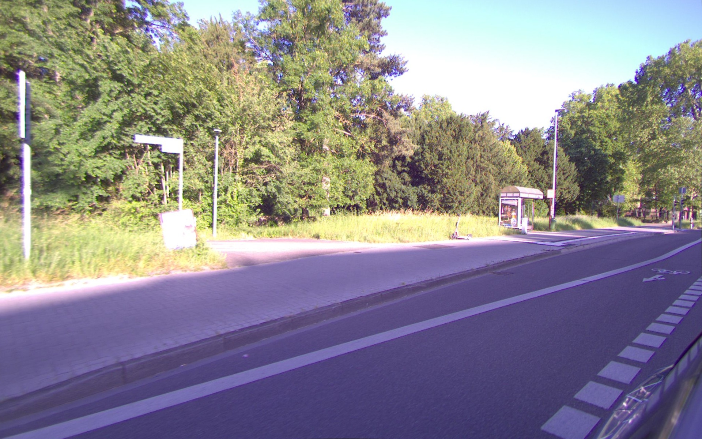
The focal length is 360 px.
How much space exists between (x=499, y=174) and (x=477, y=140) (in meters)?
6.07

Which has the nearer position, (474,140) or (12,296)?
(12,296)

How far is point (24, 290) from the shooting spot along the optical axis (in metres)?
5.67

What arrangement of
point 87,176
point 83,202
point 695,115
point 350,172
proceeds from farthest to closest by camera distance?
1. point 695,115
2. point 350,172
3. point 87,176
4. point 83,202

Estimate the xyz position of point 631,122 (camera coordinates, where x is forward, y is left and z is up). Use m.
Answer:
(59.35, -46.71, 14.56)

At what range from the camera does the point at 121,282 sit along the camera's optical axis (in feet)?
20.8

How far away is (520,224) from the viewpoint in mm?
23134

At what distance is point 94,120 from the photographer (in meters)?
16.5

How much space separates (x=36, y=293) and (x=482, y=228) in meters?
18.5

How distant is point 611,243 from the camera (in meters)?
17.3

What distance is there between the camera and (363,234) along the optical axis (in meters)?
15.5

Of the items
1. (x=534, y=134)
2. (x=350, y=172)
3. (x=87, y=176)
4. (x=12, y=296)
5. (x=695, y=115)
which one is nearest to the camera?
(x=12, y=296)

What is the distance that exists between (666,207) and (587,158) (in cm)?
2152

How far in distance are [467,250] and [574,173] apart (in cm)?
5854

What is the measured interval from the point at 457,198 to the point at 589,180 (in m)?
39.0

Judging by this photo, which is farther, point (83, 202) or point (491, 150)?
point (491, 150)

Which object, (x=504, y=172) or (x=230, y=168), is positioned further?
(x=504, y=172)

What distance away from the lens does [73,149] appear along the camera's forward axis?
1431cm

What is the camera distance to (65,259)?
21.7 feet

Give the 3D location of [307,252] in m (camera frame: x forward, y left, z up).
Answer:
(10.71, 1.15, -1.06)

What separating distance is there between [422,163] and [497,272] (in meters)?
44.2

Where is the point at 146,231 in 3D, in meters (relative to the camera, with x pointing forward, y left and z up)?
(8.79, 4.84, -0.38)

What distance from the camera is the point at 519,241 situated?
15821 millimetres
